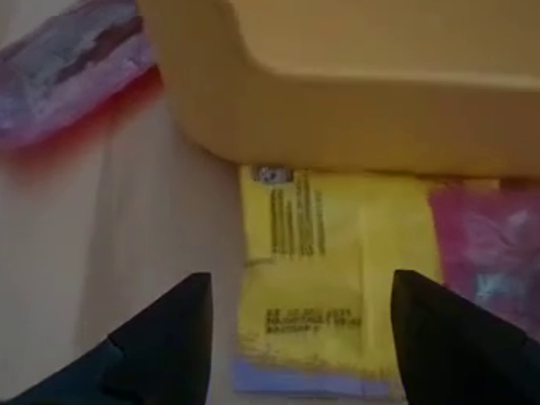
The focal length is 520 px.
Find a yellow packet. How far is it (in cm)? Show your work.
Pixel: (324, 278)
Edges: (330, 396), (342, 174)
Span in the image = √((342 − 330)² + (396 − 174)²) = 222 px
Physical span ≈ 6.4 cm
Distance = focal length × physical span ÷ span in the image = 520 × 6.4 ÷ 222 = 15.0 cm
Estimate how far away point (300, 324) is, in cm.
13.8
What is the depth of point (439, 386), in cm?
8.1
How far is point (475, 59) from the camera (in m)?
0.202
